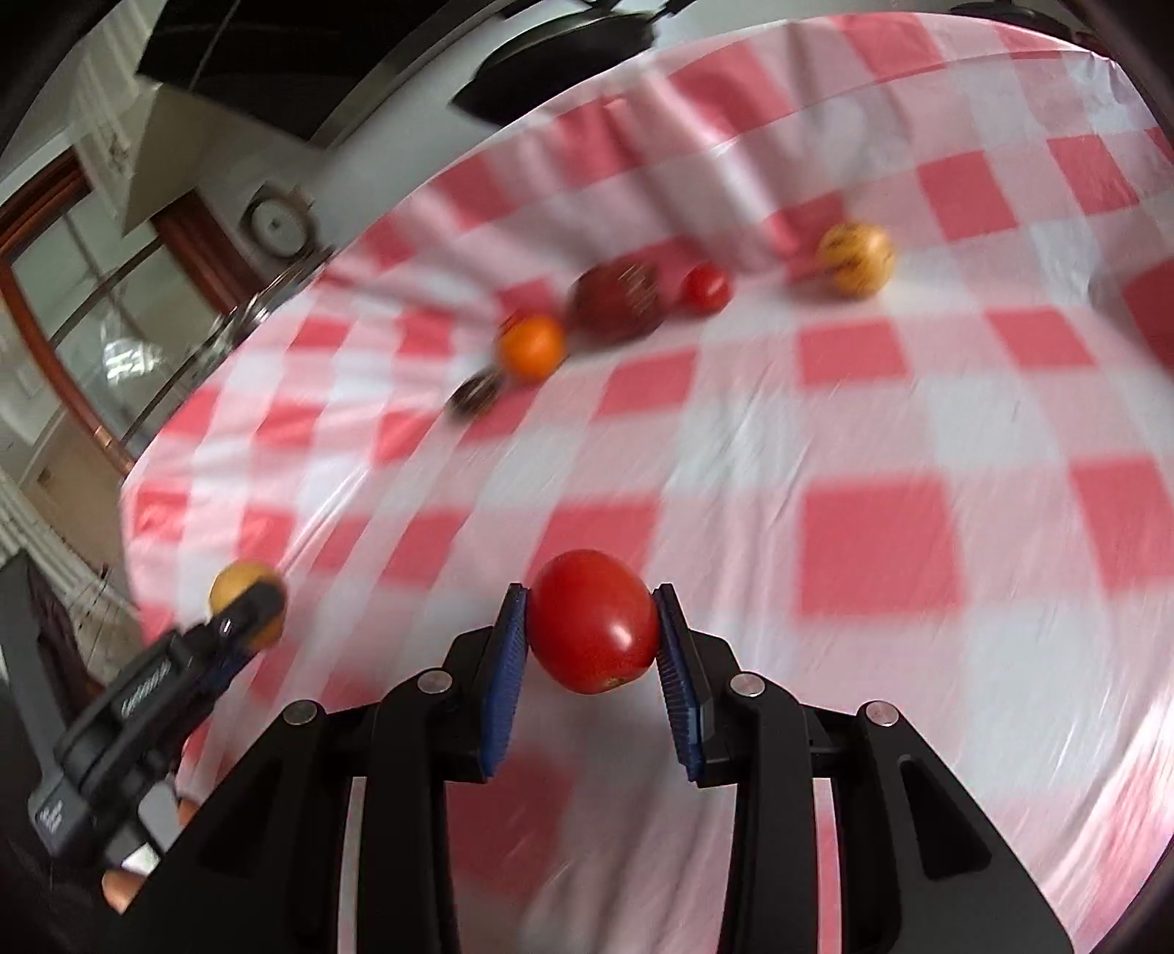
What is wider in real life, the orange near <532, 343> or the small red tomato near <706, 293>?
the orange
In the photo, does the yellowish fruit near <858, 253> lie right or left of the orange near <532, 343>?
right
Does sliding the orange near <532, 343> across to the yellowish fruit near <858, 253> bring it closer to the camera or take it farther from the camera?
closer
